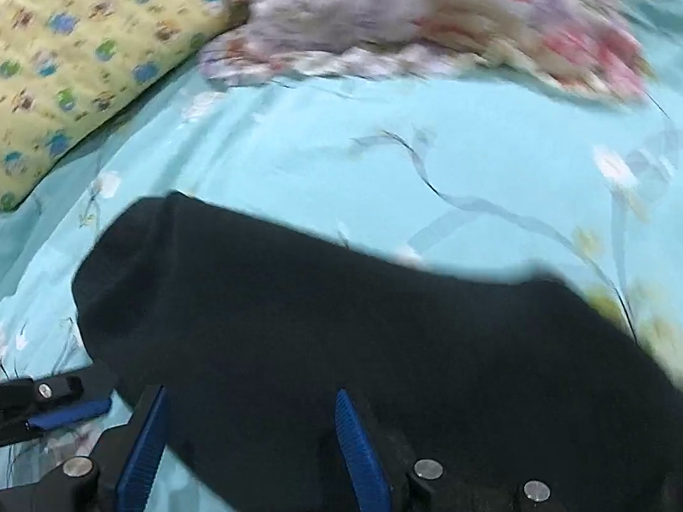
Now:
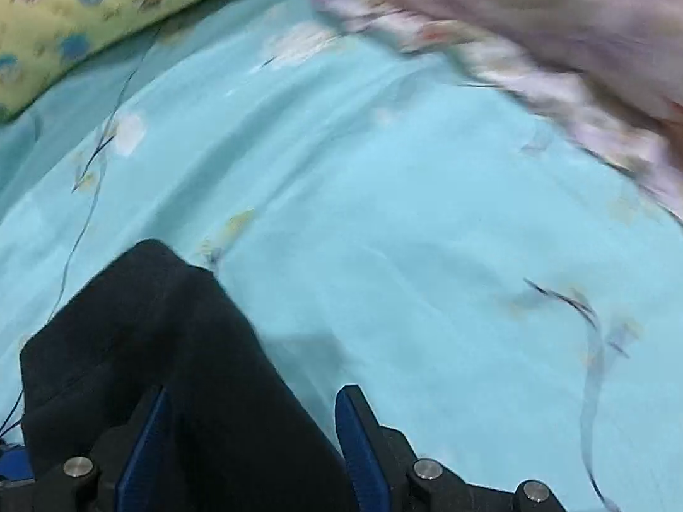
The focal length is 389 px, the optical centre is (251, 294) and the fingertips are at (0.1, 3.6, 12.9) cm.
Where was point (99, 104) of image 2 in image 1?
[83, 178]
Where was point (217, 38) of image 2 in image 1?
[151, 117]
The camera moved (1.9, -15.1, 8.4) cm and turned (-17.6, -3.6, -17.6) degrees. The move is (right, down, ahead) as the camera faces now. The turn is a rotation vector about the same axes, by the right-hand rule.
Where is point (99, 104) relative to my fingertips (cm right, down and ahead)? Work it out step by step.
Match in image 1: (83, 178)
Lens distortion: noticeable, but triangulation still works here
With the camera's turn undone = (83, 178) rotated by (17.6, 3.6, 17.6) degrees = (153, -16)
Parallax in y = -16 - 104 = -120 px
Pixels from centre = -16 - 294 = -310 px
Depth = (focal length * move down - pixels from centre * move ahead) / parallax = (389 * (-15.1) - (-310) * 8.4) / (-120) = (-5873.9 - (-2604)) / (-120) = -3269.9 / (-120) = 27.2 cm
Right of the camera: about -12.4 cm
Down from the camera: about -15.4 cm
Offset = (right, down, depth) - fingertips = (-12.4, -15.4, 27.2) - (0.1, 3.6, 12.9) = (-12.5, -19.0, 14.3) cm
Is that point where the fingertips would close? no
